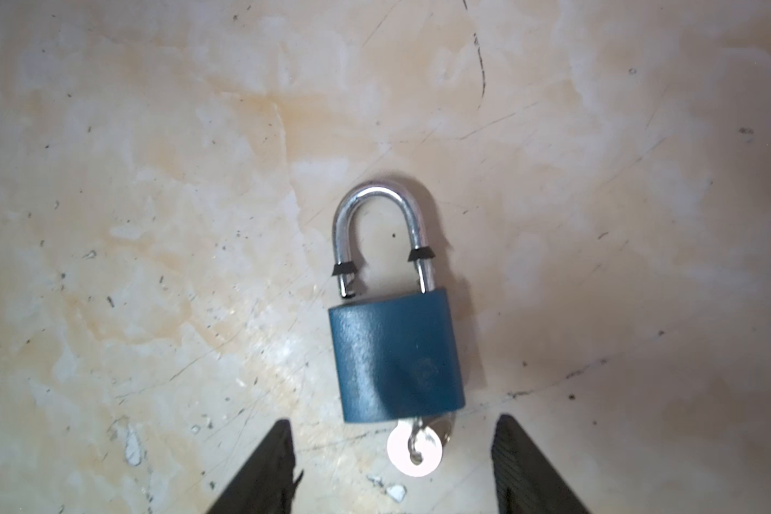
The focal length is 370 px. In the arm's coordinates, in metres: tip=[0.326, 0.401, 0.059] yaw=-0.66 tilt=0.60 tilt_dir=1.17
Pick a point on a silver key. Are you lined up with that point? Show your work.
Silver key: at (417, 450)
Going straight down, the gripper lands at: (401, 404)
Error right in the picture ≈ 0.003 m
Error up in the picture ≈ -0.018 m
Picture right, in the arm's axes = (cos(yaw), sin(yaw)) = (cos(-0.66), sin(-0.66)) = (0.790, -0.613)
Picture up, in the arm's axes = (-sin(yaw), cos(yaw)) = (0.613, 0.790)
Move = error right × picture right + error up × picture up = 0.003 × (0.790, -0.613) + (-0.018) × (0.613, 0.790) = (-0.009, -0.016) m
New position = tip + move = (0.326, 0.401) + (-0.009, -0.016) = (0.317, 0.385) m
Length of the move = √((-0.009)² + (-0.016)²) = 0.018 m
Lined up (within 0.02 m)? 0.018 < 0.02, so yes
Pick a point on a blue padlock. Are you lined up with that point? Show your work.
Blue padlock: at (394, 357)
Going straight down, the gripper lands at: (401, 404)
Error right in the picture ≈ -0.002 m
Error up in the picture ≈ 0.015 m
Picture right, in the arm's axes = (cos(yaw), sin(yaw)) = (cos(-0.66), sin(-0.66)) = (0.790, -0.613)
Picture up, in the arm's axes = (-sin(yaw), cos(yaw)) = (0.613, 0.790)
Move = error right × picture right + error up × picture up = -0.002 × (0.790, -0.613) + 0.015 × (0.613, 0.790) = (0.008, 0.013) m
New position = tip + move = (0.326, 0.401) + (0.008, 0.013) = (0.334, 0.414) m
Length of the move = √(0.008² + 0.013²) = 0.015 m
Lined up (within 0.02 m)? 0.015 < 0.02, so yes
